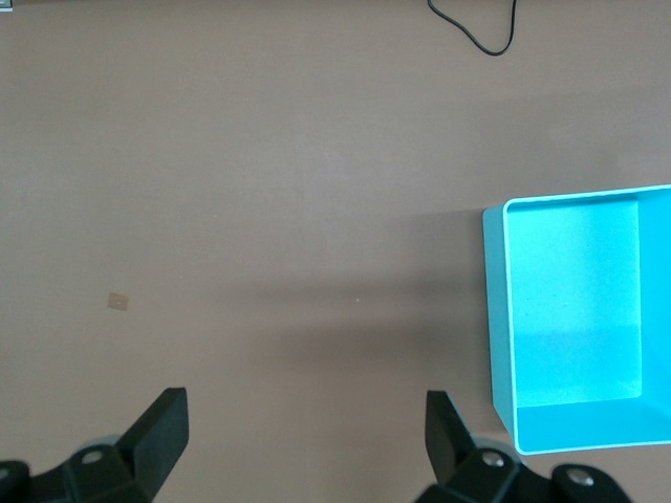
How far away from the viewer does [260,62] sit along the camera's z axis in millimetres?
561

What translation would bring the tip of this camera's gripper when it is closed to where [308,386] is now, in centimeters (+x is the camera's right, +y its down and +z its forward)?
(-3.2, 13.7, 43.4)

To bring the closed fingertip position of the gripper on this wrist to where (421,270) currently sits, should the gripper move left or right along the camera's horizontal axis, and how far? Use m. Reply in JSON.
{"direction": "right", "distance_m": 0.131}

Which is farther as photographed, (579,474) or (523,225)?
(523,225)

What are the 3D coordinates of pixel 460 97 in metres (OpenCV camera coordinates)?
(0.171, -0.217, 0.564)

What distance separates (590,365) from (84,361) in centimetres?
74.9

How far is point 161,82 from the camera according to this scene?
564 millimetres

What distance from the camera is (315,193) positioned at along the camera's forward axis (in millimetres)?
575

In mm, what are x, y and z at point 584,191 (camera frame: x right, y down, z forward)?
(351, -88, 574)

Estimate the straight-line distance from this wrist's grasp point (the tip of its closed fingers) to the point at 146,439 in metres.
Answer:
0.065

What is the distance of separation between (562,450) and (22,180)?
0.812m

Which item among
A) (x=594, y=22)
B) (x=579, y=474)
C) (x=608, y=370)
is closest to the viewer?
(x=579, y=474)

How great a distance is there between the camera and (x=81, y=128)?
0.570 m

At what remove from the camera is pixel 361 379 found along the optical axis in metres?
0.597

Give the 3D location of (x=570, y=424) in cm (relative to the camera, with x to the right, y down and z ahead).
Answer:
(31.5, 23.3, 54.4)

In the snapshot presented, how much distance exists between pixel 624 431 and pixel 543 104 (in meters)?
0.450

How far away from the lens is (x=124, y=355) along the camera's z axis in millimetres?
596

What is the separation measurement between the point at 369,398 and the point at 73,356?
443mm

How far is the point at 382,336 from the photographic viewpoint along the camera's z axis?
59.1 cm

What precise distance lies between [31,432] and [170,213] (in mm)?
396

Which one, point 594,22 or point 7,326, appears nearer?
point 594,22

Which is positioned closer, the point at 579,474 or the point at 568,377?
the point at 579,474

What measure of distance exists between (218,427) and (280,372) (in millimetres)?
127

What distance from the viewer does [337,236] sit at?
0.580 meters

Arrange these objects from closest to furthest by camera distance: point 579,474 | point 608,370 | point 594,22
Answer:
1. point 579,474
2. point 594,22
3. point 608,370

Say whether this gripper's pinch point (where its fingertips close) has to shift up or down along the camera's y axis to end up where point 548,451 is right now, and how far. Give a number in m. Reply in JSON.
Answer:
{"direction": "down", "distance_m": 0.184}

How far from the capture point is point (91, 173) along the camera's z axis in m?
0.575
